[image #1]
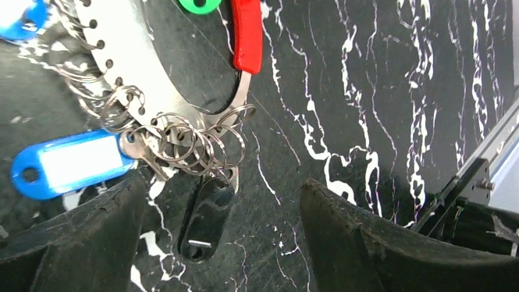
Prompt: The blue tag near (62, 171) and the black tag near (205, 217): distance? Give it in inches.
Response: 3.0 inches

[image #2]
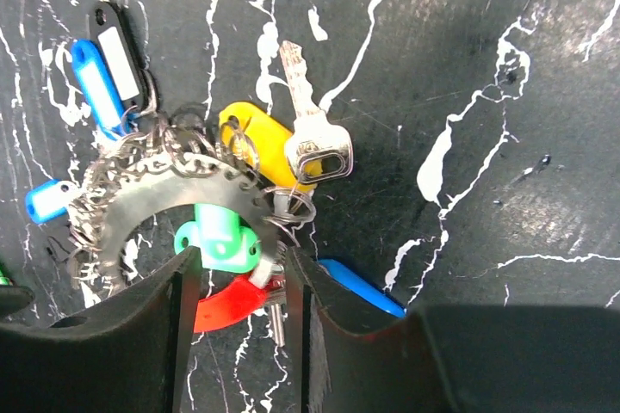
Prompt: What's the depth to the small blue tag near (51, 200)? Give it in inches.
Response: 9.2 inches

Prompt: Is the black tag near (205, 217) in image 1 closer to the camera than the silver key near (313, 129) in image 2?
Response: no

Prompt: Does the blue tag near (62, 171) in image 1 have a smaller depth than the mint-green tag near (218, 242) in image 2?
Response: yes

